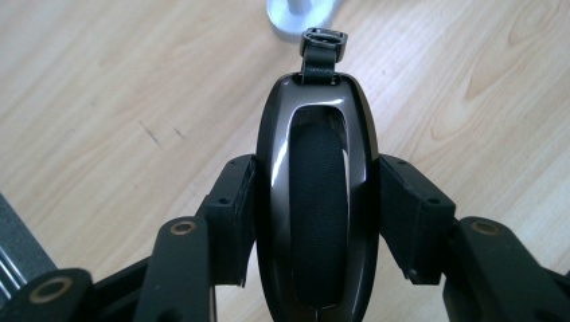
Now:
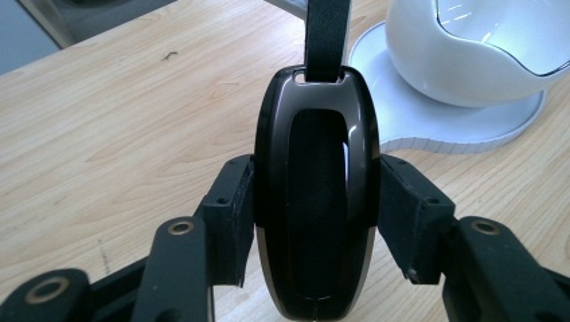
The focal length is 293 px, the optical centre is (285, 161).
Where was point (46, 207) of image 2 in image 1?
[86, 109]
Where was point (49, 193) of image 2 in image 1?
[82, 98]
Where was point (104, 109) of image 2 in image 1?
[91, 14]
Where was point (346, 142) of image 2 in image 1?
moved
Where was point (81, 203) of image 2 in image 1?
[112, 99]
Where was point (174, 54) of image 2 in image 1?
out of view
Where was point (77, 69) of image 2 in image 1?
out of view
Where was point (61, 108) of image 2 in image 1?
[51, 22]
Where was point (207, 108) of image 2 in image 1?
out of view
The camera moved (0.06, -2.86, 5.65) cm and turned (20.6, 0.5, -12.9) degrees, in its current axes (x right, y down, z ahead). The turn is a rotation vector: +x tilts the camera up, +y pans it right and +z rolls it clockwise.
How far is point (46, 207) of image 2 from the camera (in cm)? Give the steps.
Match in image 1: (86, 109)
Lens distortion: small
With the camera's turn undone = (86, 109) rotated by (-20.6, -0.5, 12.9) degrees = (92, 172)
Disparity in x = 92 − 46 = 46 px
Pixels from centre = 92 − 285 = -193 px
Depth = (focal length × move right − pixels from centre × move ahead) / disparity = (293 × 0.06 − (-193) × 5.65) / 46 = (17.58 − (-1090.45)) / 46 = 1108.03 / 46 = 24.1 cm
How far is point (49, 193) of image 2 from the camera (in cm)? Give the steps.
Match in image 1: (82, 98)
Lens distortion: small
With the camera's turn undone = (82, 98) rotated by (-20.6, -0.5, 12.9) degrees = (93, 161)
Disparity in x = 93 − 49 = 44 px
Pixels from centre = 93 − 285 = -192 px
Depth = (focal length × move right − pixels from centre × move ahead) / disparity = (293 × 0.06 − (-192) × 5.65) / 44 = (17.58 − (-1084.8)) / 44 = 1102.38 / 44 = 25.1 cm
